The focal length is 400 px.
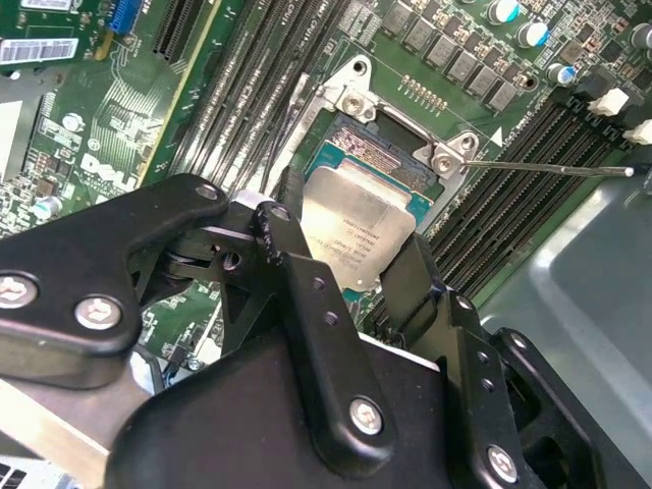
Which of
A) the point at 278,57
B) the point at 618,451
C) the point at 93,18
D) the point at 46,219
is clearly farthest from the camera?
the point at 46,219

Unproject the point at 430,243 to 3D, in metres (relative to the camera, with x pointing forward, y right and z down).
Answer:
(0.198, 0.052, 0.001)

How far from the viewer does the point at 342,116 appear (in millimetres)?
169

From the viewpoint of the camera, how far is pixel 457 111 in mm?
170

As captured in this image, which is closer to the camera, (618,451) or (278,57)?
(618,451)

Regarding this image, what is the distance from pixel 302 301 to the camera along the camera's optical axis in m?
0.078

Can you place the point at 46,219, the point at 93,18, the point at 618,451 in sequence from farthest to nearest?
1. the point at 46,219
2. the point at 93,18
3. the point at 618,451

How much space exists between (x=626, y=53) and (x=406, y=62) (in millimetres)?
87

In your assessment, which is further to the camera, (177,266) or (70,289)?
(177,266)

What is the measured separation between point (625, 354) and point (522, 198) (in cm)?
7.6

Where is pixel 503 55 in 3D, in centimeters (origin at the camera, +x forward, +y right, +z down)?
(16.0, 7.2, -7.5)

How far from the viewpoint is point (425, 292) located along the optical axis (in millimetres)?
126

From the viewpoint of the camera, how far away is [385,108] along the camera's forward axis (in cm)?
16.7

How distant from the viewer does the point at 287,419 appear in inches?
2.46

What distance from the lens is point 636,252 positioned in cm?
15.8

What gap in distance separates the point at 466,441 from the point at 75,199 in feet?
0.649

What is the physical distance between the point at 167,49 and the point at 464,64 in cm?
11.5

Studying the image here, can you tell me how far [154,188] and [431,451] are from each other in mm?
80

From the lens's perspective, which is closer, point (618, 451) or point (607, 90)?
point (618, 451)

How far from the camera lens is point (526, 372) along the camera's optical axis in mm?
103

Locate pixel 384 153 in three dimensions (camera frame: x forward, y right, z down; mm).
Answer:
(176, 26, -39)

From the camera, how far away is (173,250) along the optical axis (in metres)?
0.099

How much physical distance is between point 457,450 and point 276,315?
0.044 m
